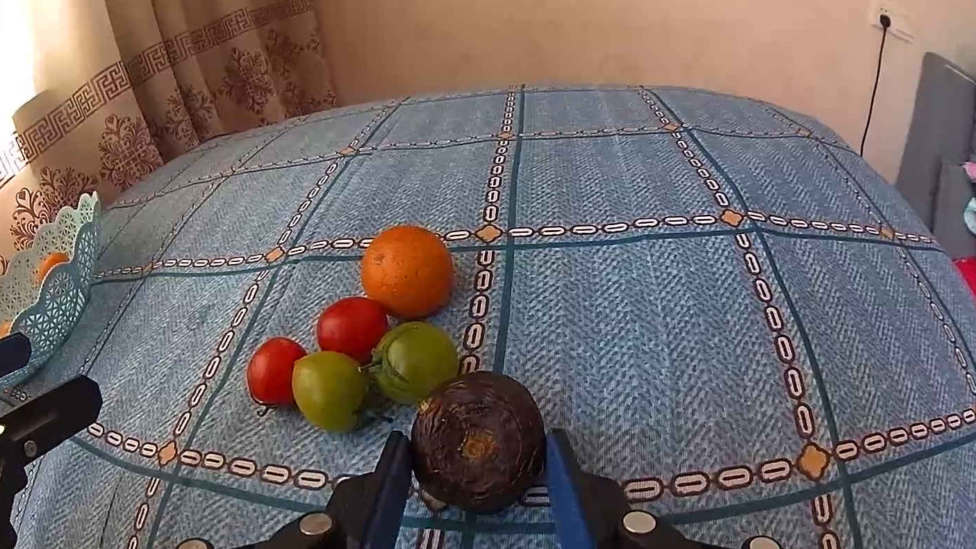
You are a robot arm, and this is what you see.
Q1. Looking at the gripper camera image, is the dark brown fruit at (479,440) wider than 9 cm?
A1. No

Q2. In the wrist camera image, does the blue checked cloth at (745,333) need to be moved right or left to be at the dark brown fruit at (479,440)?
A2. Left

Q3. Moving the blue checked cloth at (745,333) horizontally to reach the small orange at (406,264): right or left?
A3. Left

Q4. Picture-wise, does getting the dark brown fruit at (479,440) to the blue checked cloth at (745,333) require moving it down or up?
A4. Up

